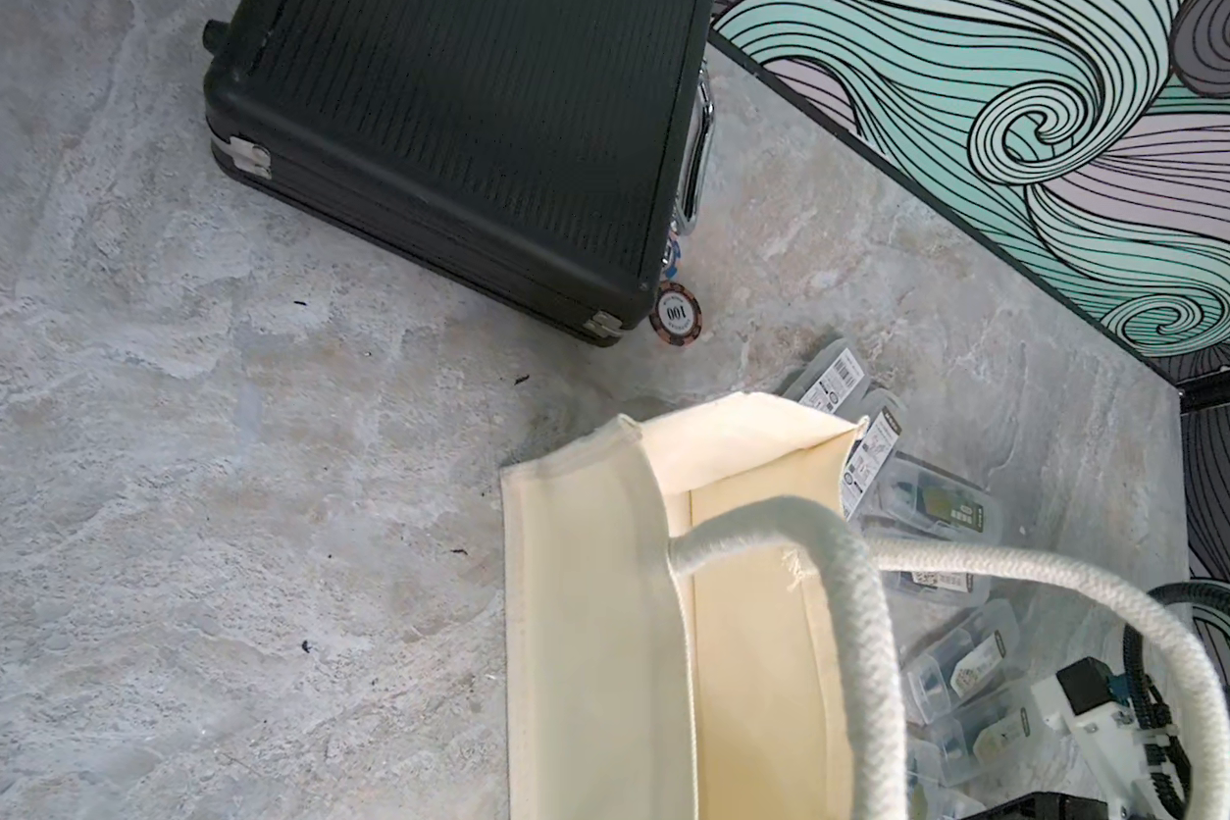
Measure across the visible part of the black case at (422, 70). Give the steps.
Physical size ≈ 23.2 cm
Opposite edges: (208, 30), (691, 120)
Size in pixels = √((691 - 208)² + (120 - 30)²) = 491 px
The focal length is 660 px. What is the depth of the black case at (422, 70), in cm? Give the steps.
Depth = focal length × physical size / size in pixels = 660 × 23.2 / 491 = 31.2 cm
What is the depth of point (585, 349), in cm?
39.4
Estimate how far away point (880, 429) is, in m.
0.510
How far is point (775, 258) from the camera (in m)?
0.500
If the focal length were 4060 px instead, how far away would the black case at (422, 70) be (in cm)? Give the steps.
Depth = focal length × physical size / size in pixels = 4060 × 23.2 / 491 = 191.8 cm
